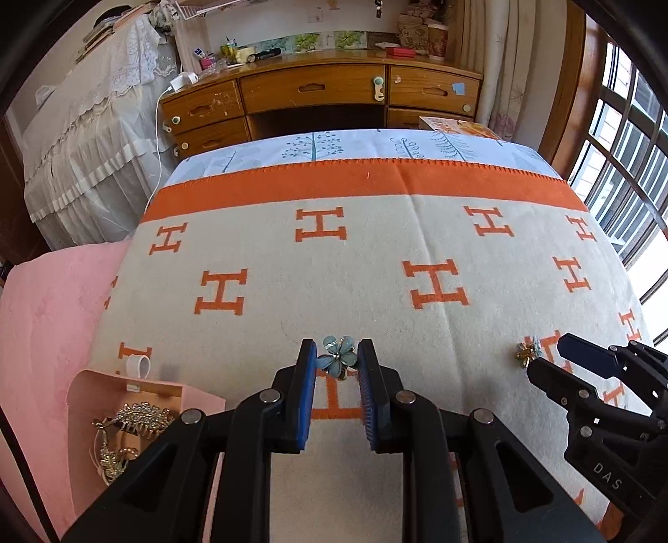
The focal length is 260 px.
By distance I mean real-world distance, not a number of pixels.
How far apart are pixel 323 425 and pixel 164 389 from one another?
0.102 m

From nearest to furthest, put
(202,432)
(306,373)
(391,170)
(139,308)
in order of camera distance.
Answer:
(202,432) → (306,373) → (139,308) → (391,170)

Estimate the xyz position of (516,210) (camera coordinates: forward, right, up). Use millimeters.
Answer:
(234, 214, 86)

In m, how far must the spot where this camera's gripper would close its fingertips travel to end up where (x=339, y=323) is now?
0.049

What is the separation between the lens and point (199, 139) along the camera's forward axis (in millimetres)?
803

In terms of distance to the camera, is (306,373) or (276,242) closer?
(306,373)

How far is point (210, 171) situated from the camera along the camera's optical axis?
0.319m

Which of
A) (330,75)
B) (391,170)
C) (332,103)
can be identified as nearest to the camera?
(391,170)

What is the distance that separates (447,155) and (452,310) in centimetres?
24.8

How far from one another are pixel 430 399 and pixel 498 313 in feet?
0.291

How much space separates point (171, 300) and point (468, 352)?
246 millimetres

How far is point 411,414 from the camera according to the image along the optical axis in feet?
0.222

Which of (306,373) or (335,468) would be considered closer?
(306,373)

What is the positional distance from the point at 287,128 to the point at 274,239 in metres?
0.837

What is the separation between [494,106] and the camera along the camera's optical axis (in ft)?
2.025

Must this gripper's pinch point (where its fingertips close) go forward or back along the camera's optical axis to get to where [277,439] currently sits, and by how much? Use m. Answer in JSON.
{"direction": "back", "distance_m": 0.067}

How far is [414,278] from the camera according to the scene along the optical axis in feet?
0.639

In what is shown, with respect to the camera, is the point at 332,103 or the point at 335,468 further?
the point at 332,103

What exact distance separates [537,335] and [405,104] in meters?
0.851

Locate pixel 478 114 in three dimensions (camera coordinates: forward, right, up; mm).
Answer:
(671, 528, 613)

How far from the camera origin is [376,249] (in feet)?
0.698

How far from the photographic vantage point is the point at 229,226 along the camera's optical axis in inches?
9.59

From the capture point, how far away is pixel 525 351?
148mm

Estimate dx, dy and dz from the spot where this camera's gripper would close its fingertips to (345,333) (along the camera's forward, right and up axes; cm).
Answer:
(4.4, 0.9, 0.1)

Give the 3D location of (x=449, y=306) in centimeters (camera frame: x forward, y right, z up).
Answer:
(17.9, 8.7, -1.7)

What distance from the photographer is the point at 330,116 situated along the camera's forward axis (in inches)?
30.99

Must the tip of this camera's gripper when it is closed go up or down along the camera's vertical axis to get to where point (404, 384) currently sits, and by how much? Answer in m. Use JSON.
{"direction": "down", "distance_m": 0.030}
